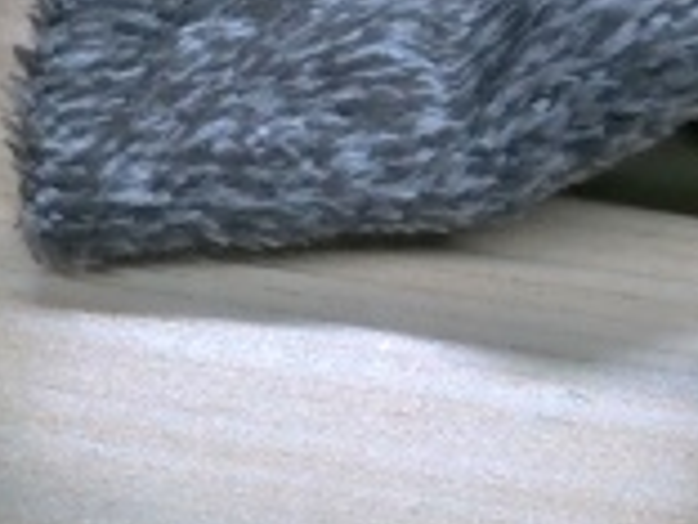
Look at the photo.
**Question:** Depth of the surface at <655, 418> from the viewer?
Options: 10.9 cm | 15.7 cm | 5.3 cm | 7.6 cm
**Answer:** 10.9 cm

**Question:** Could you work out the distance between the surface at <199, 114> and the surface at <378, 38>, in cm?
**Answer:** 2.1 cm

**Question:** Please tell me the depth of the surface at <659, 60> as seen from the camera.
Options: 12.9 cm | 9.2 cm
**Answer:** 9.2 cm

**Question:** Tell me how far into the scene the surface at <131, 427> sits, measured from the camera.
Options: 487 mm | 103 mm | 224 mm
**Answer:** 103 mm

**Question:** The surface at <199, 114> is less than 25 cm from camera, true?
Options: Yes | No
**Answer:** Yes

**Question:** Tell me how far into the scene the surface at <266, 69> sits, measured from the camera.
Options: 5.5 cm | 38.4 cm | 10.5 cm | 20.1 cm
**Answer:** 10.5 cm

